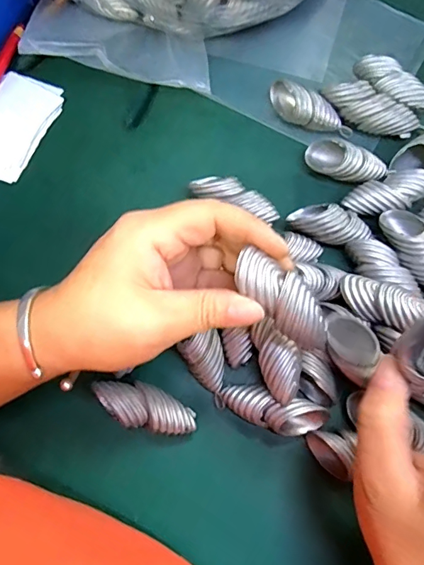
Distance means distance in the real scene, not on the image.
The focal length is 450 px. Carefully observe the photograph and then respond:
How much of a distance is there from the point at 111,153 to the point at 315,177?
159 millimetres

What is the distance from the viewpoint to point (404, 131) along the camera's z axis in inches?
13.16

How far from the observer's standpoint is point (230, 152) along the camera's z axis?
34.8cm

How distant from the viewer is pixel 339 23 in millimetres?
373

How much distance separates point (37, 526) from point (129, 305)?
0.347 feet

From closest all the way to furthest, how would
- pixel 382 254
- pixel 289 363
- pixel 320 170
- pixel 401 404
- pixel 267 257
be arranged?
pixel 401 404 < pixel 267 257 < pixel 289 363 < pixel 382 254 < pixel 320 170

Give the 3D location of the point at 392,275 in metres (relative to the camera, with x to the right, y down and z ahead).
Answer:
(0.118, -0.004, 0.294)

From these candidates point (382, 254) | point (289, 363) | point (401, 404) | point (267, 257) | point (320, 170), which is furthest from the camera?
point (320, 170)

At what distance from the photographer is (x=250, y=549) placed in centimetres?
27.4

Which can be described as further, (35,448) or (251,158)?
(251,158)

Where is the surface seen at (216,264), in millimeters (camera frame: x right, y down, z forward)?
(3, -10, 248)

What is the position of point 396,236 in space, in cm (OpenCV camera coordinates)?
(12.4, -3.1, 30.1)

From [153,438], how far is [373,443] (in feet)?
0.48

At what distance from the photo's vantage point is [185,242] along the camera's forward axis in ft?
0.69

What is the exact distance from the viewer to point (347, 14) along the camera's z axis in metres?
0.37

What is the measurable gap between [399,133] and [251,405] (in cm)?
22.8

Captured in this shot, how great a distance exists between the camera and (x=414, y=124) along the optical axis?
1.095 ft

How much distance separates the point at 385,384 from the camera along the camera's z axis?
0.653 feet

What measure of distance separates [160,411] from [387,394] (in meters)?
0.13

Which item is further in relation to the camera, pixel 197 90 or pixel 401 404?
pixel 197 90

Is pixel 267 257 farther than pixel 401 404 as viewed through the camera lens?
Yes

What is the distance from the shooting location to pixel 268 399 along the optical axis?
0.892 ft

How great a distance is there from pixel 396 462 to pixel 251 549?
0.441 ft
